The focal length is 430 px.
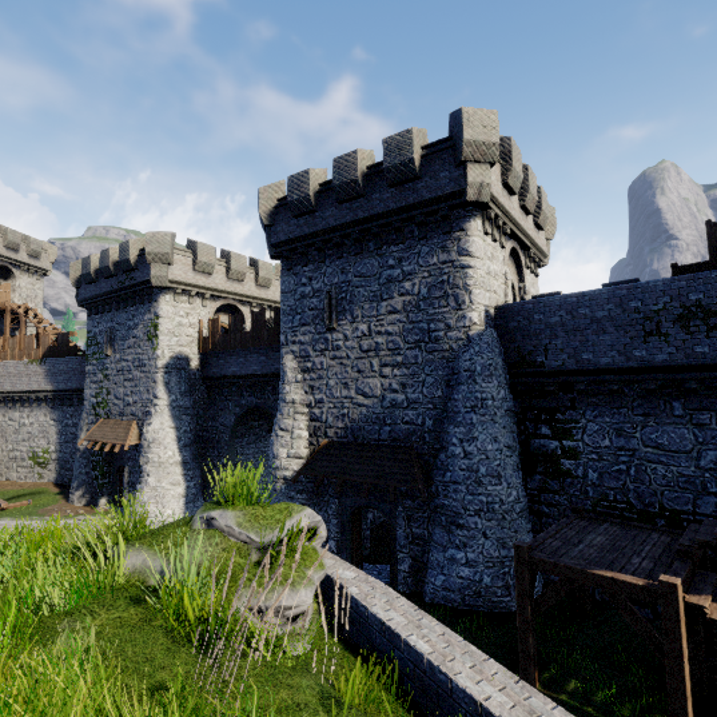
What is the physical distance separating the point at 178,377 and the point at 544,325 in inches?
855

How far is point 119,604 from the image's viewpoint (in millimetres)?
5342

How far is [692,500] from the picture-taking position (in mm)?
11958

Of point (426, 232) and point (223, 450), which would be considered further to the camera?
point (223, 450)

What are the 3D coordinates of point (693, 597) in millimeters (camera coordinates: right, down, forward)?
(6527, 4642, 8134)

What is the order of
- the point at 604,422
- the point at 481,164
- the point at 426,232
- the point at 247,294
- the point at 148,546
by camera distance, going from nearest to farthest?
the point at 148,546, the point at 604,422, the point at 481,164, the point at 426,232, the point at 247,294

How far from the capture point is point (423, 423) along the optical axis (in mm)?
15858

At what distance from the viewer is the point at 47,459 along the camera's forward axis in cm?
3611

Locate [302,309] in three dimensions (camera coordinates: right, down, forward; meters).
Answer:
(-2.54, -2.29, 19.67)

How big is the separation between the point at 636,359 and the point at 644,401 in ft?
4.49

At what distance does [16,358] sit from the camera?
38.3 m

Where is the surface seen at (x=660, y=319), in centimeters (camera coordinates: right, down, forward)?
(891, -115, 1218)

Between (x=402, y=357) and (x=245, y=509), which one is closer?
(x=245, y=509)

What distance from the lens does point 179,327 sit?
90.0 feet

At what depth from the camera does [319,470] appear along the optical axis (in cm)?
1760

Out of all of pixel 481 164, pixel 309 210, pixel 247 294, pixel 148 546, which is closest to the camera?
pixel 148 546

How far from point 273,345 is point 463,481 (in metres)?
14.4

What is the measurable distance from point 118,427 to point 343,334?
18470 millimetres

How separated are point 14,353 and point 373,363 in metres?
37.1

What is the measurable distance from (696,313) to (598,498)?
6.46 meters

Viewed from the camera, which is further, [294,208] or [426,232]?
[294,208]

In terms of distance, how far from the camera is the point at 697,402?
38.6ft

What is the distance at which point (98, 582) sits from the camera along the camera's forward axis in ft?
19.2
